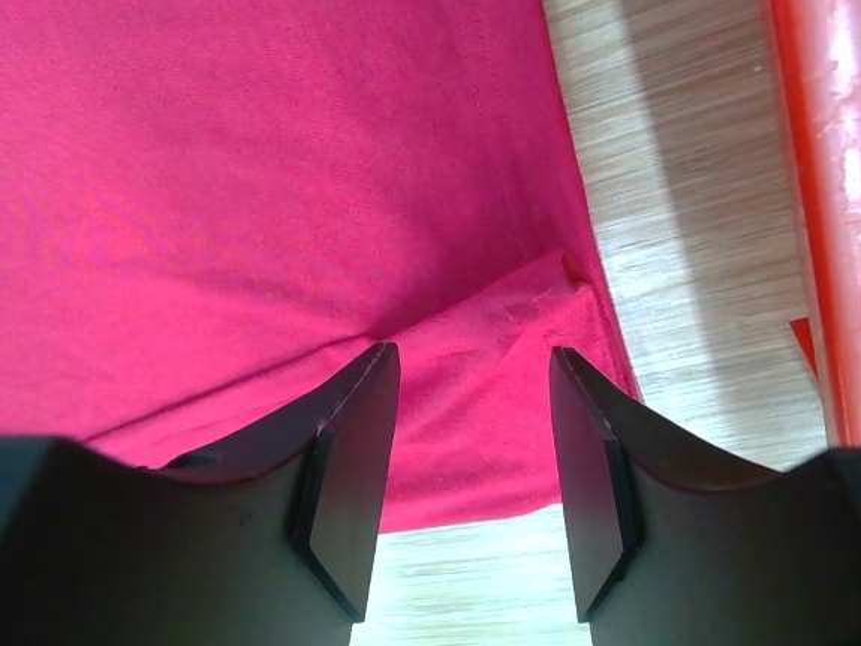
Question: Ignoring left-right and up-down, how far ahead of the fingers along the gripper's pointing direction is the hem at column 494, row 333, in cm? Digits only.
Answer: 2.1

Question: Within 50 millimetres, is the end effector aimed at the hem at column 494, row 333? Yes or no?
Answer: Yes.

